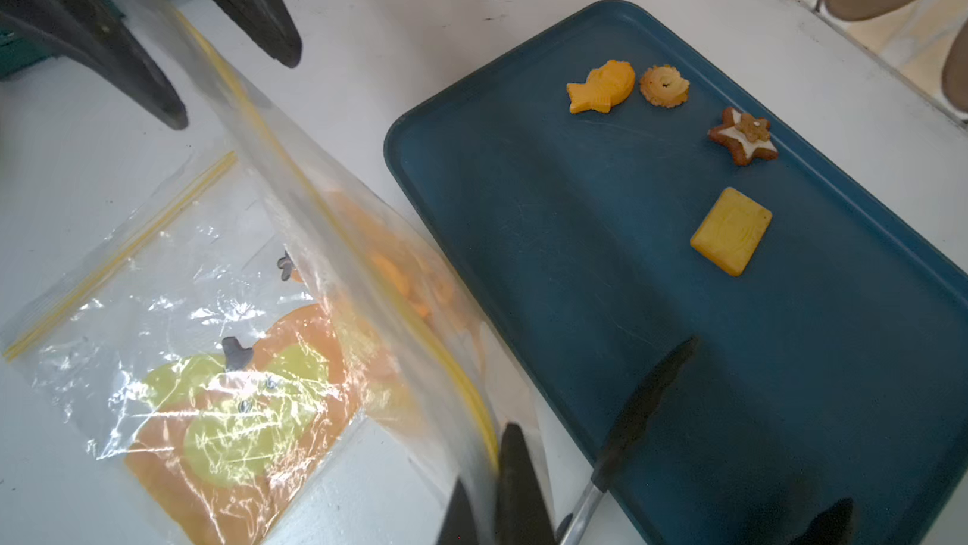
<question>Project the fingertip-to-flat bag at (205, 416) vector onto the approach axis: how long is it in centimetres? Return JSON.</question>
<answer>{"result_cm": 10.1}</answer>
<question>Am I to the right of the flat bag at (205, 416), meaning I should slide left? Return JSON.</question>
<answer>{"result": true}</answer>
